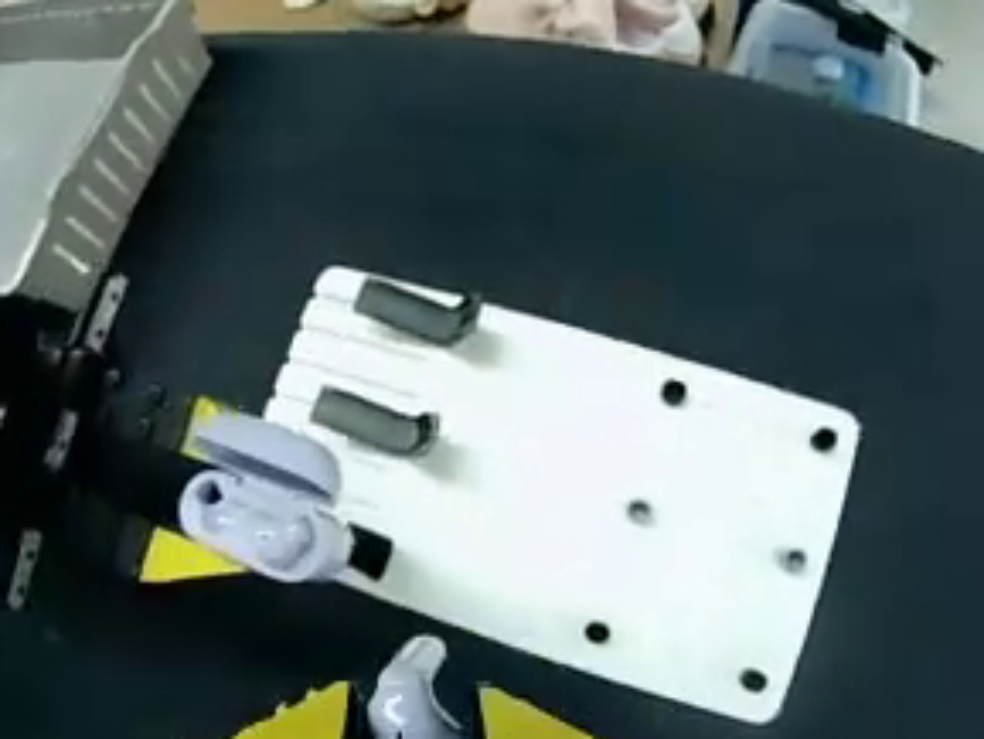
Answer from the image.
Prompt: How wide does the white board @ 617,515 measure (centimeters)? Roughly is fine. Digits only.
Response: 16

